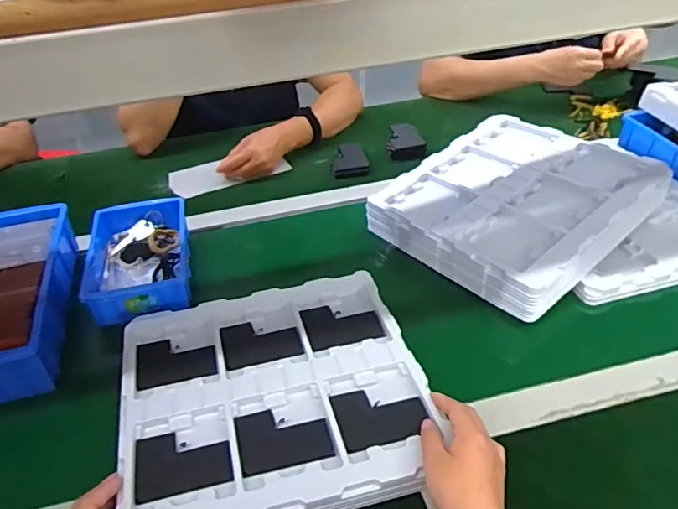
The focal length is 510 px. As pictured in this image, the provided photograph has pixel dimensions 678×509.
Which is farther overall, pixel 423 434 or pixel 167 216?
pixel 167 216

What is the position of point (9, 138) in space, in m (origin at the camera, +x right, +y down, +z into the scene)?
(-0.704, -0.247, 1.028)

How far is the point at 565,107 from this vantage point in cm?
112.0

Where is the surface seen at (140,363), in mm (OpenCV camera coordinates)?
(-230, 126, 571)

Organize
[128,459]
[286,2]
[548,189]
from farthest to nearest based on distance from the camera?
1. [548,189]
2. [128,459]
3. [286,2]

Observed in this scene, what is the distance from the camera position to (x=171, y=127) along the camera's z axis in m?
0.996

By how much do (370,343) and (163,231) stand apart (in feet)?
1.199

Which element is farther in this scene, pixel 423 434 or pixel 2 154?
pixel 2 154

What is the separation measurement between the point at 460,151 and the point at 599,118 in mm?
410

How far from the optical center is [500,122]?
2.918ft

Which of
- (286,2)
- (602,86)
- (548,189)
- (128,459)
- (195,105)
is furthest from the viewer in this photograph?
(602,86)

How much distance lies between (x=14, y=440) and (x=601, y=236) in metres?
0.786

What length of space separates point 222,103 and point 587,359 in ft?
2.713

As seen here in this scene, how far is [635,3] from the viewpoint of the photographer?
33.7cm

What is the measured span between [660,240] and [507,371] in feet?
0.982

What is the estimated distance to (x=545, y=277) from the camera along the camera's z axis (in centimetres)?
62.3

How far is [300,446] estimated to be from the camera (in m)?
0.496

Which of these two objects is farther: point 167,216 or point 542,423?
point 167,216

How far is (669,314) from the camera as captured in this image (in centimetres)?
70.0

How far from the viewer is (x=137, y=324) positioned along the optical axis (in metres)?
0.615

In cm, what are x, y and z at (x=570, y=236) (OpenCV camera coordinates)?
(28.5, -2.3, 66.3)

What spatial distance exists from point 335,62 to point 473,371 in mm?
477

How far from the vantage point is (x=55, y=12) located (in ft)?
0.760
